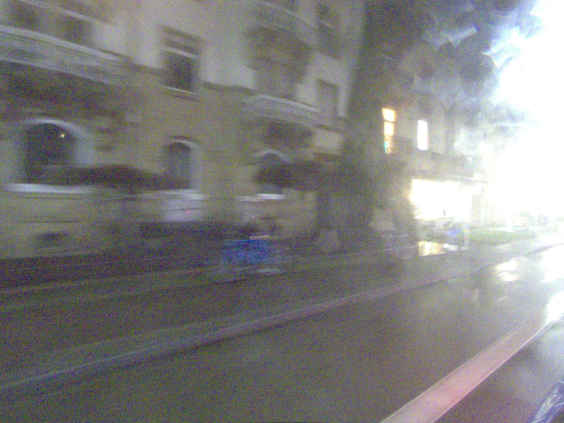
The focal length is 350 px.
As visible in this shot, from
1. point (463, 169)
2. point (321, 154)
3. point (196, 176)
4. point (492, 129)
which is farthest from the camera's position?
point (492, 129)

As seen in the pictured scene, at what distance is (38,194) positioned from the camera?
9545 mm

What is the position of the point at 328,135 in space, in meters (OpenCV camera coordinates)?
(2.24, -3.50, 16.62)

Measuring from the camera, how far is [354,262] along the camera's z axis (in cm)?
899

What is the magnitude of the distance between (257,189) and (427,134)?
1464cm

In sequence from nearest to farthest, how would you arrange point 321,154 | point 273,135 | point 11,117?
point 11,117 → point 273,135 → point 321,154

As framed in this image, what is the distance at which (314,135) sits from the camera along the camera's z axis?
1610 cm

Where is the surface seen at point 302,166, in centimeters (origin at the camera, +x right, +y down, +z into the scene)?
(58, -120, 974)

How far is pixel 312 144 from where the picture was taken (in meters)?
14.8

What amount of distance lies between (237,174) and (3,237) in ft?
23.8

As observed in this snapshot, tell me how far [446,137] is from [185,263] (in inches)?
890

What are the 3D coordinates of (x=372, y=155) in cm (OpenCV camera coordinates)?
(267, -158, 1028)

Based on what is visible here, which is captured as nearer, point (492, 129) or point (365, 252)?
point (365, 252)

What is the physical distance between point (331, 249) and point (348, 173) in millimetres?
2935

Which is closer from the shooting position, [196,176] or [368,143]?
[368,143]

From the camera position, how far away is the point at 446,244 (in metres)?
14.1

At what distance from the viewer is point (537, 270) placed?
29.2 feet

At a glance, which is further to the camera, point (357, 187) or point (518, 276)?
point (357, 187)

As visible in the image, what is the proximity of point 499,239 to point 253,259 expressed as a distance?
1329cm

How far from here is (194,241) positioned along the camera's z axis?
9.71 meters

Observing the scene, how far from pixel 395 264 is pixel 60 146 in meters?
13.8

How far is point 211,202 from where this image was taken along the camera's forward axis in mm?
13193

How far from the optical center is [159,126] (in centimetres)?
1198
